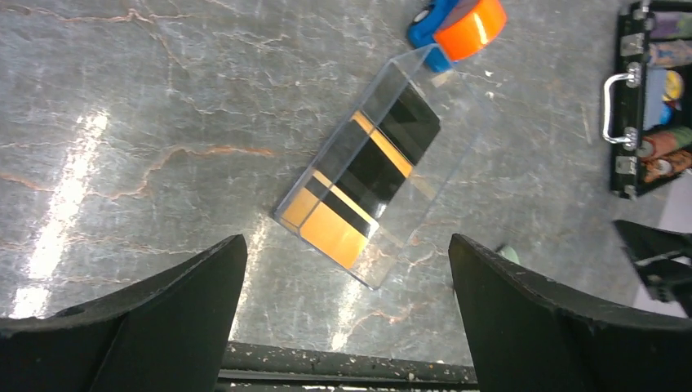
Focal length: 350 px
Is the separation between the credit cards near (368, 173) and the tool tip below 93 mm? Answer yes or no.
no
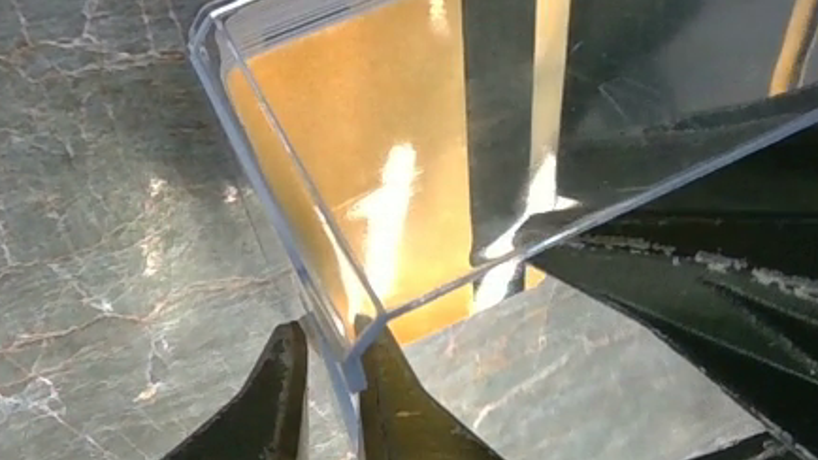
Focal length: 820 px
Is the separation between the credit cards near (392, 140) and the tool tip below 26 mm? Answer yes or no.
no
